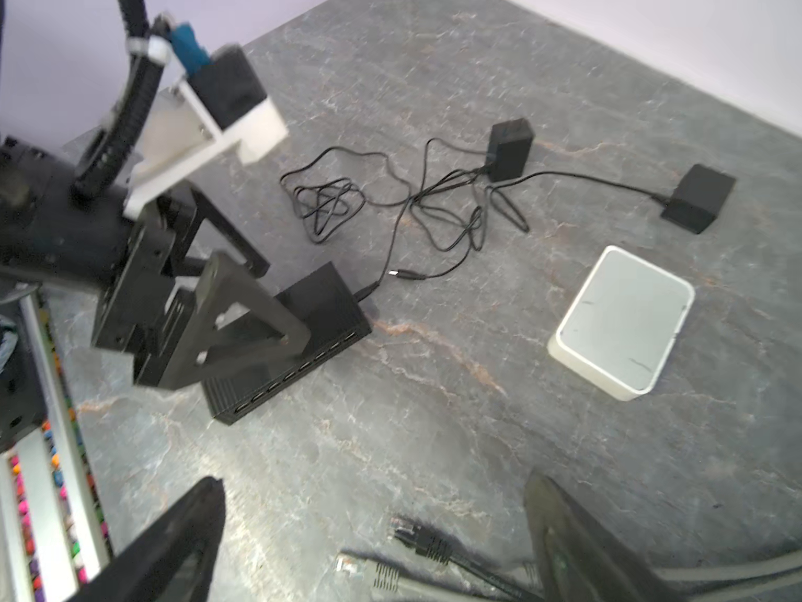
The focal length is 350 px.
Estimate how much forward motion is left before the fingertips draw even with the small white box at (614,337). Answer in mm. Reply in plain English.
Measured along the approach axis, the fingertips are short of the small white box at (614,337) by 161 millimeters.
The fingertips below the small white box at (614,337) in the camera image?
Yes.
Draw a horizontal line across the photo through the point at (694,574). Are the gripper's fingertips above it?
Yes.
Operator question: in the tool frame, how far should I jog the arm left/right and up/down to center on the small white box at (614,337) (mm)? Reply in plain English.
The sideways and vertical offset from the gripper's axis to the small white box at (614,337) is 184 millimeters to the right and 59 millimeters down.
